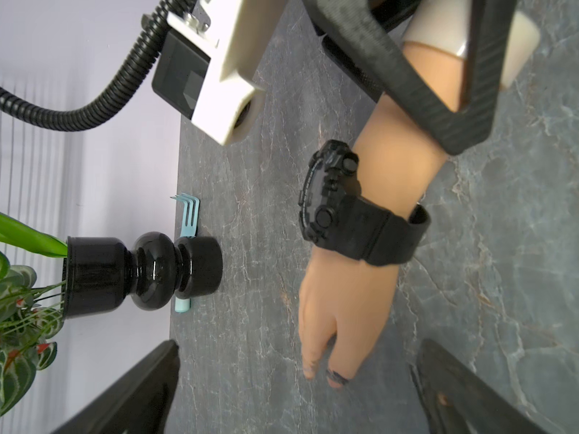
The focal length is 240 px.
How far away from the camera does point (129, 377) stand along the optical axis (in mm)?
77

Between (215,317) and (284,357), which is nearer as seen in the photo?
(284,357)

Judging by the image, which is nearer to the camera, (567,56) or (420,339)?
(567,56)

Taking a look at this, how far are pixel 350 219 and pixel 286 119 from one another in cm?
22.4

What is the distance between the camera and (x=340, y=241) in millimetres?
111

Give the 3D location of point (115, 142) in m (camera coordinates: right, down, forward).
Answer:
(-0.348, -0.140, 0.494)

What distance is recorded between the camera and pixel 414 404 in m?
0.182

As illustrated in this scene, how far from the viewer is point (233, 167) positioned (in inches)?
14.95

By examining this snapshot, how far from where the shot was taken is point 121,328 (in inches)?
19.83

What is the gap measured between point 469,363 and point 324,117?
0.227 metres

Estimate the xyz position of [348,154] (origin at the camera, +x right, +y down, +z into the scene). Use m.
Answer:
(0.025, -0.024, 0.100)

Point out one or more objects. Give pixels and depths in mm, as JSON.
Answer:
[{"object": "all-black watch", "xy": [335, 202], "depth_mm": 105}]

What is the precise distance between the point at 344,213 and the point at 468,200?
11.3 centimetres

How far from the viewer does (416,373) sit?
0.182 meters

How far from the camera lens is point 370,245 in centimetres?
10.9

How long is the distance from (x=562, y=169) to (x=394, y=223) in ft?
0.371

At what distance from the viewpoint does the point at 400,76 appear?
8.1 centimetres

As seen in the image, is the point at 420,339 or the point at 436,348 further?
the point at 420,339
